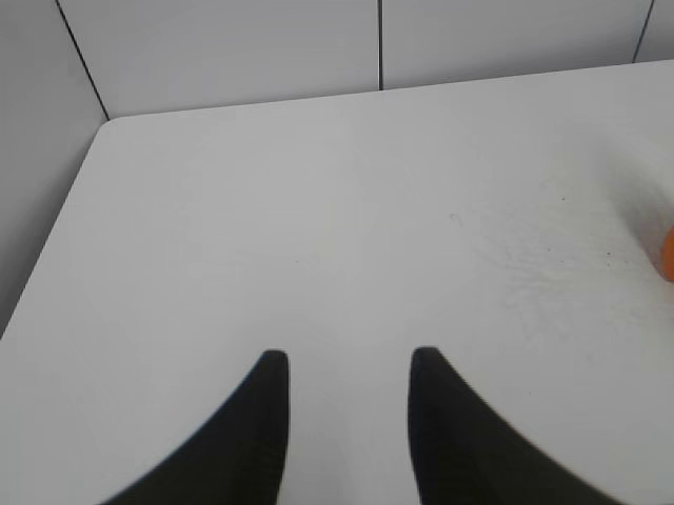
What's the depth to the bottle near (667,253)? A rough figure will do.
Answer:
46 cm
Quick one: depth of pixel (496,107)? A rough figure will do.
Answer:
69 cm
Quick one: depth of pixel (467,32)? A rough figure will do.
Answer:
71 cm
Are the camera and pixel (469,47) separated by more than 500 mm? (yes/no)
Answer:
yes
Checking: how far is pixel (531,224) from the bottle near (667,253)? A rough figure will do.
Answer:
12 cm
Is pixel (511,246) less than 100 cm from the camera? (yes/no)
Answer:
yes
